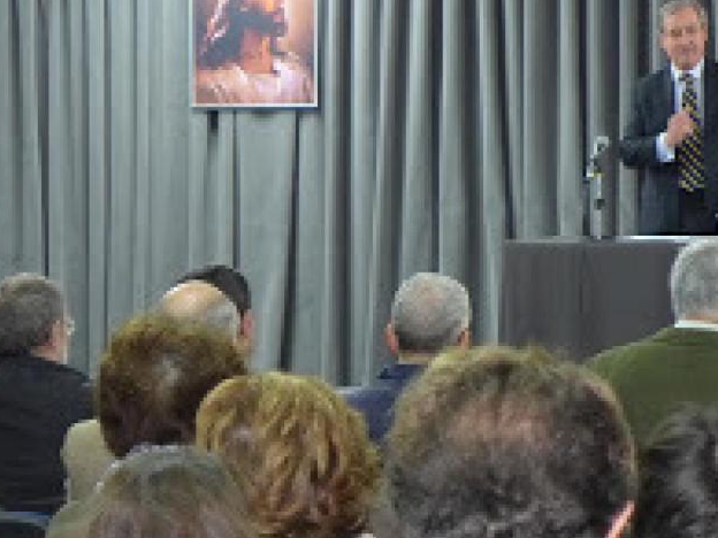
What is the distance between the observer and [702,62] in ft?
21.4

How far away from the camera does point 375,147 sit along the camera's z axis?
28.3ft

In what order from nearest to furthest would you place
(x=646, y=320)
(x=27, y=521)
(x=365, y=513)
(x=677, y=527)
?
1. (x=677, y=527)
2. (x=365, y=513)
3. (x=27, y=521)
4. (x=646, y=320)

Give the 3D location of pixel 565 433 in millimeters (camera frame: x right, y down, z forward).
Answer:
(185, 148, 1609)

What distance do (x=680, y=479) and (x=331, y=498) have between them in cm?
73

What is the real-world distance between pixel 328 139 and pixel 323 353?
40.8 inches

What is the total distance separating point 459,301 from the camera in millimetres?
4466

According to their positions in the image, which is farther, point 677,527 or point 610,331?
point 610,331

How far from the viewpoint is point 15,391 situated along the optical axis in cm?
411

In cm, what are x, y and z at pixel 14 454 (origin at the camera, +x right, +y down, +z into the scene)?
(-77, 42, 404)

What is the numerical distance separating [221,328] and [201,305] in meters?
0.14

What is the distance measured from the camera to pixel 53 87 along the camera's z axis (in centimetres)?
914

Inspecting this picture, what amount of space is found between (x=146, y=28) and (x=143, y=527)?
7.26 m

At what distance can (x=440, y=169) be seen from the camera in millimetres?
8496

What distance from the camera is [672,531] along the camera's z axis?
6.14 feet

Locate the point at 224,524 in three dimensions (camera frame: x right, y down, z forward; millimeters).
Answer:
(-146, 279, 1965)

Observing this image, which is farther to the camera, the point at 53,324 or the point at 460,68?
the point at 460,68

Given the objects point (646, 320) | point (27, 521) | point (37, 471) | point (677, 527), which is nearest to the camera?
point (677, 527)

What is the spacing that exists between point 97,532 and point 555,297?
4152 mm

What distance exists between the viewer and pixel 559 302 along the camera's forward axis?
6.00 metres

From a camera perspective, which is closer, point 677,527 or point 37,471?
point 677,527

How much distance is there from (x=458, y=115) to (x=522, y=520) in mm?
6887

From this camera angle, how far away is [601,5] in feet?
26.7
